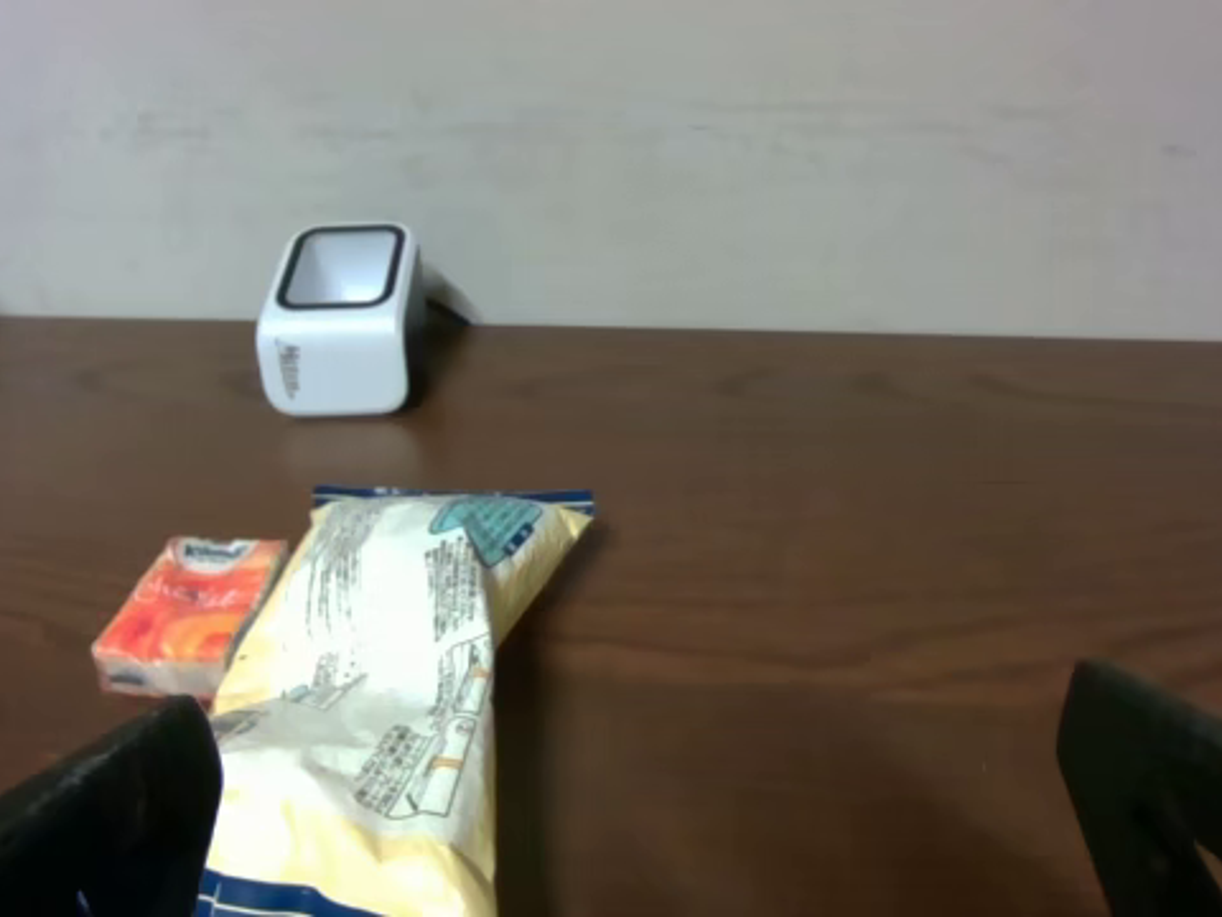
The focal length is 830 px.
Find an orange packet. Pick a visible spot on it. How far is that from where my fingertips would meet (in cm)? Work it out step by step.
Where the fingertips would meet: pixel (617, 758), depth ~ 9.5 cm
Orange packet: pixel (159, 648), depth ~ 30.0 cm
Forward = object depth - fingertip depth = 30.0 - 9.5 = 20.5 cm
Right of the fingertips ~ -16.8 cm
Down from the fingertips ~ 3.6 cm
Distance = sqrt(forward**2 + right**2 + down**2) = sqrt(20.5**2 + (-16.8)**2 + 3.6**2) = 26.7 cm
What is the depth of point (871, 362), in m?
0.549
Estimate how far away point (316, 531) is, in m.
0.336
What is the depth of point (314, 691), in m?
0.272
